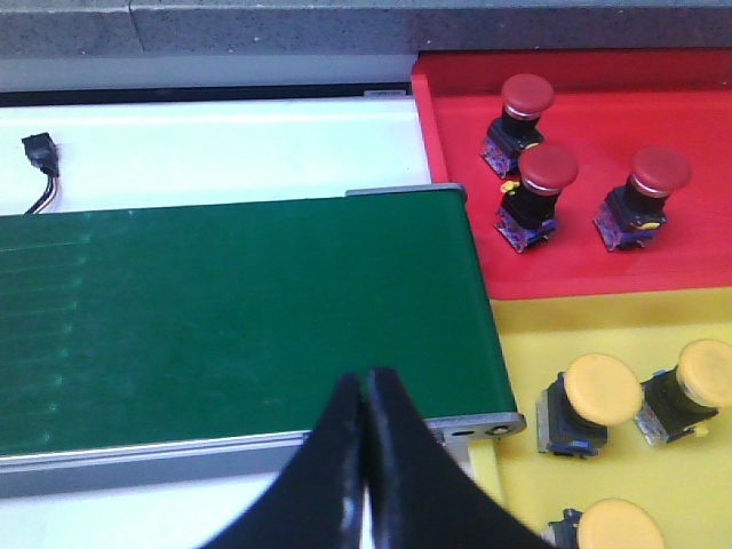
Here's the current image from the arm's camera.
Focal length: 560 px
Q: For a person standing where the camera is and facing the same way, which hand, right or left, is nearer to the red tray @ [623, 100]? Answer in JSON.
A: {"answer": "right"}
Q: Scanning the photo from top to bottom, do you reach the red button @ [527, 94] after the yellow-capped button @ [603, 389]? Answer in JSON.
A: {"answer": "no"}
